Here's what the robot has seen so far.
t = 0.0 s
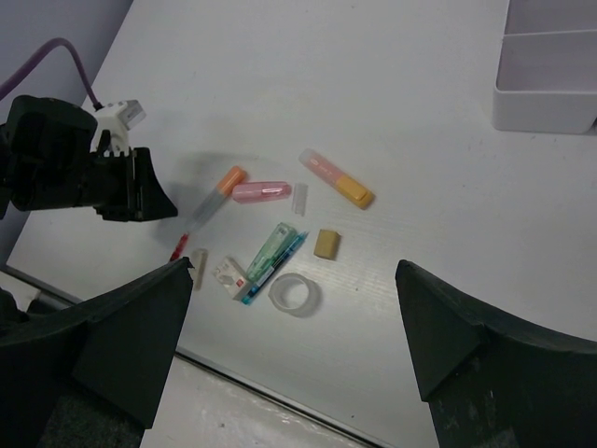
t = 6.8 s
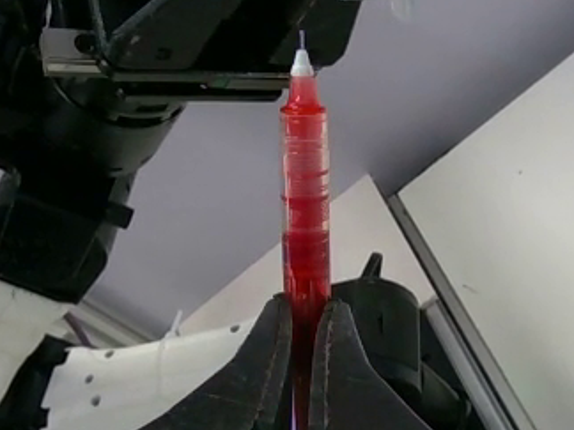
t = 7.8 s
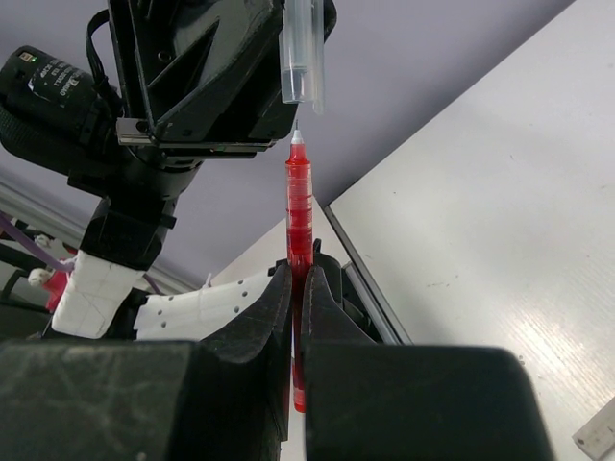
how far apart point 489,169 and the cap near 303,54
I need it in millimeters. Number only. 459
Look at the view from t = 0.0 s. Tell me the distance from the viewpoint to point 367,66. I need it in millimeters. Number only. 505
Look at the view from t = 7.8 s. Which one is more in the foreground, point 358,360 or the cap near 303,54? point 358,360
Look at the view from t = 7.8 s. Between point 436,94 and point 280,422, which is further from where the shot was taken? point 436,94
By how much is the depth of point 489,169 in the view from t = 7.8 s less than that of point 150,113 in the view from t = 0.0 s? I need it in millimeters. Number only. 159
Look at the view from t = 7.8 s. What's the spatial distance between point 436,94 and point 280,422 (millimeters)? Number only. 682
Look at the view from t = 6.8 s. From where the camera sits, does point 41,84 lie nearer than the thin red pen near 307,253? no
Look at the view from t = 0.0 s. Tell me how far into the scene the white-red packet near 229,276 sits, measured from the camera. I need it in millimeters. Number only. 471
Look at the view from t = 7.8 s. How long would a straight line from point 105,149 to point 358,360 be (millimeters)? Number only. 261
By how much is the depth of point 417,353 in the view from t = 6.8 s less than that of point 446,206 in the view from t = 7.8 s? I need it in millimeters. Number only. 117
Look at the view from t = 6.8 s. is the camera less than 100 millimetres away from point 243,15 no
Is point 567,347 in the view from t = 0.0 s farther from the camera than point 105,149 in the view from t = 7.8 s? no
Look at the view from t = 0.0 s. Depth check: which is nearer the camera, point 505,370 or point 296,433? point 505,370
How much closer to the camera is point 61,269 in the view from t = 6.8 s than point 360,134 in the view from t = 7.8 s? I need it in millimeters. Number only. 343
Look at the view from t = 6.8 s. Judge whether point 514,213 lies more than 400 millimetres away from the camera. yes
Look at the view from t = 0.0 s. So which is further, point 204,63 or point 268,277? point 204,63
